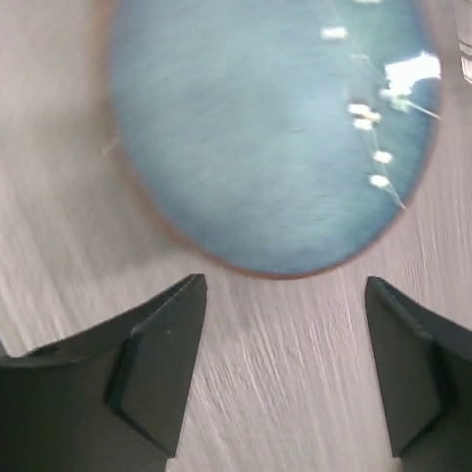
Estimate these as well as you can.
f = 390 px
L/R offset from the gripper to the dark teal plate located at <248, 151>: left by 0.9in
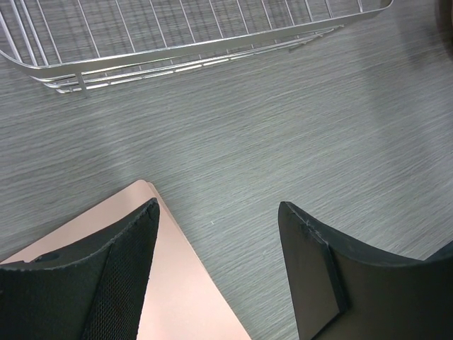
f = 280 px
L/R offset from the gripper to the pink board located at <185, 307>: left by 1.4in
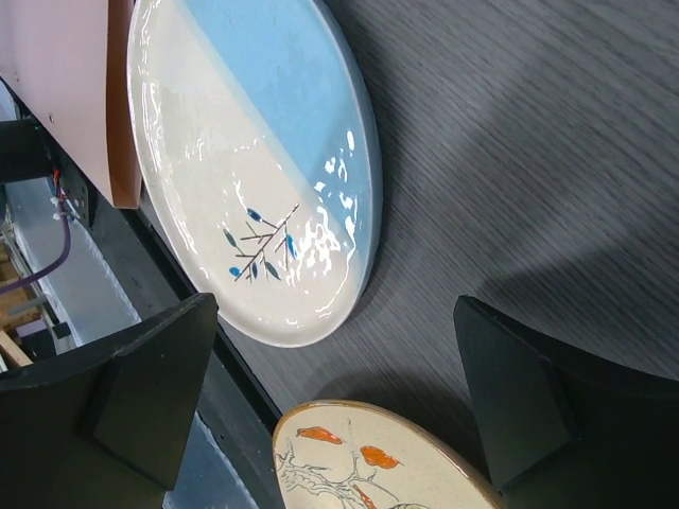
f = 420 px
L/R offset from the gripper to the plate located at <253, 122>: left by 1.6in
